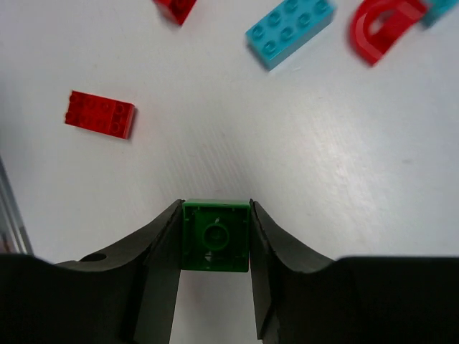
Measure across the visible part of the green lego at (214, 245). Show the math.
True span ≈ 3.4 cm
Opposite edges: (214, 270), (216, 202)
Apparent span = √((216 − 214)² + (270 − 202)²) = 68 px
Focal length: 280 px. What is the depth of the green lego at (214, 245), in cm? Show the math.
Depth = focal length × true span / apparent span = 280 × 3.4 / 68 = 14.0 cm
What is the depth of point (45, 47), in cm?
28.3
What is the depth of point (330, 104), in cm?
22.7
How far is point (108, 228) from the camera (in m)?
0.266
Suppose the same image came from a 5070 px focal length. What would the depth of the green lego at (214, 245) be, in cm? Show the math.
Depth = focal length × true span / apparent span = 5070 × 3.4 / 68 = 253.5 cm
